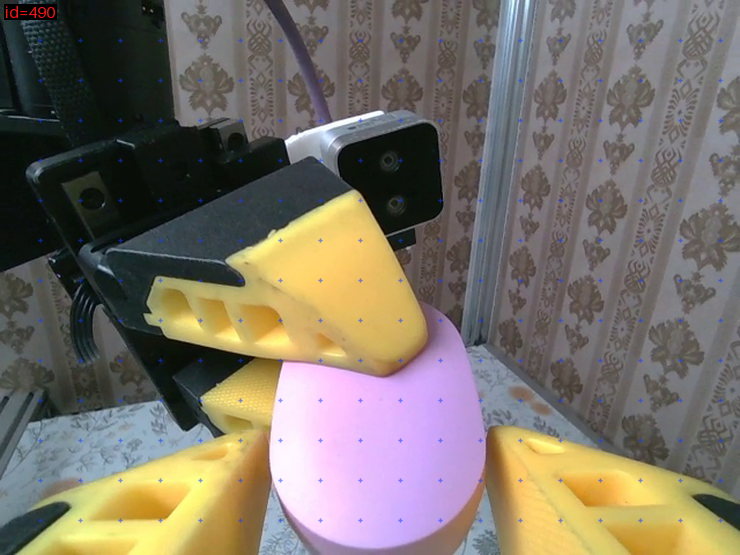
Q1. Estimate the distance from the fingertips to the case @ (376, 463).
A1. approx. 19mm

